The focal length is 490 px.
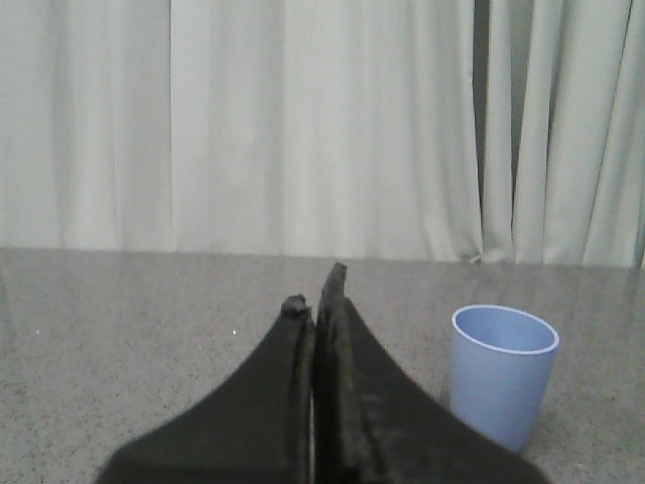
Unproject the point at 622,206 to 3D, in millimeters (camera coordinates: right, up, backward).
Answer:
(515, 23, -859)

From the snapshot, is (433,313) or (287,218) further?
(287,218)

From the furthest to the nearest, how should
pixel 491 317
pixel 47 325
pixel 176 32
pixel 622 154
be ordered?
pixel 622 154
pixel 176 32
pixel 47 325
pixel 491 317

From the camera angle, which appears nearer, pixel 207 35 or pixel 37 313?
pixel 37 313

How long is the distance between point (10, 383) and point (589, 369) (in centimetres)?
58.4

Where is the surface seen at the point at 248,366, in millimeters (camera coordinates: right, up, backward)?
(-13, -25, -85)

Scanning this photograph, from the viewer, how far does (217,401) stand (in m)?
0.07

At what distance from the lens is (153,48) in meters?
0.75

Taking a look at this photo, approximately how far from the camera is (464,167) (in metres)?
0.80

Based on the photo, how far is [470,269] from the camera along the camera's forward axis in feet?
2.69

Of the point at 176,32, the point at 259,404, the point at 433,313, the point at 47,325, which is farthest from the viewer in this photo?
the point at 176,32

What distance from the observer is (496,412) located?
374 mm

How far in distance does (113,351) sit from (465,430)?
20.99 inches

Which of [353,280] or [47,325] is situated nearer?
[47,325]

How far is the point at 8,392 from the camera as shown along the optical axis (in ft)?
1.49

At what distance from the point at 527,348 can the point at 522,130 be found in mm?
489

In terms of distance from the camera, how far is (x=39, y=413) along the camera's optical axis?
16.83 inches

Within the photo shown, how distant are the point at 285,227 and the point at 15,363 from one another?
43.9 centimetres

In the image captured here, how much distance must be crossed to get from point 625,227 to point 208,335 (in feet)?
2.40

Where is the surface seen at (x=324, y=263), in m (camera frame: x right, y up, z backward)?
(0.001, -0.073, -0.817)

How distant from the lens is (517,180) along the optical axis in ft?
2.72

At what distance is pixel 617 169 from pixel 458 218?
0.879 feet

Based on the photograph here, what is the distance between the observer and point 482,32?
77.2 centimetres
